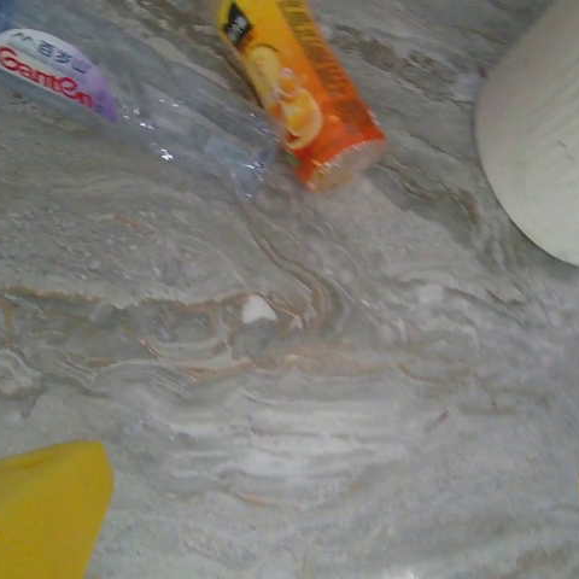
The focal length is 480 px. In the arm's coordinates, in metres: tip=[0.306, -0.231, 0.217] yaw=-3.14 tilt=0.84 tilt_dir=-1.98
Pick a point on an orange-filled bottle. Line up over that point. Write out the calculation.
Orange-filled bottle: pixel (334, 139)
Spot straight below the gripper: (201, 447)
Offset right in the picture ≈ 0.052 m
Offset up in the picture ≈ 0.175 m
Picture right, in the arm's axes = (cos(yaw), sin(yaw)) = (cos(-3.14), sin(-3.14)) = (-1.000, -0.002)
Picture up, in the arm's axes = (-sin(yaw), cos(yaw)) = (0.002, -1.000)
Move = offset right * picture right + offset up * picture up = 0.052 * (-1.000, -0.002) + 0.175 * (0.002, -1.000) = (-0.052, -0.175) m
Target = tip + move = (0.306, -0.231) + (-0.052, -0.175) = (0.254, -0.406) m
Length of the move = sqrt((-0.052)^2 + (-0.175)^2) = 0.183 m
Lined up already (within 0.02 m)? 0.183 >= 0.02, so no
